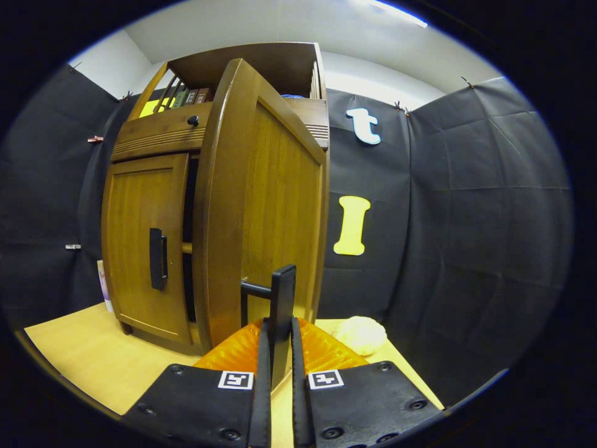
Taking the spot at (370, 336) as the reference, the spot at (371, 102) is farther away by 50.1 cm.
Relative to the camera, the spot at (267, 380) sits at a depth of 6.0 cm.
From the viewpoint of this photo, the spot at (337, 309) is 100.8 cm away.
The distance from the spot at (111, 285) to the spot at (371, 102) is 158.6 cm.
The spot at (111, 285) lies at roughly 33.5 cm from the camera.
